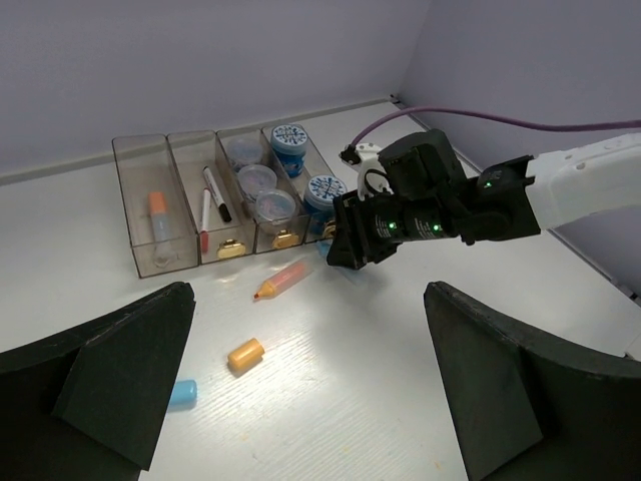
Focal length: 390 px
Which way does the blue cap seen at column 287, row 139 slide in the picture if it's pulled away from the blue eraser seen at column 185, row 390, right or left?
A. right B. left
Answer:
A
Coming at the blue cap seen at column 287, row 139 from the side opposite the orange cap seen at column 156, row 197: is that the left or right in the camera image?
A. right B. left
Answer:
A
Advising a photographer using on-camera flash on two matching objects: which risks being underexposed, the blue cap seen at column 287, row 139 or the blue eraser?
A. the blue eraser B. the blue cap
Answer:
B
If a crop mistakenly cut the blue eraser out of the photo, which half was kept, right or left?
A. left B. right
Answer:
B
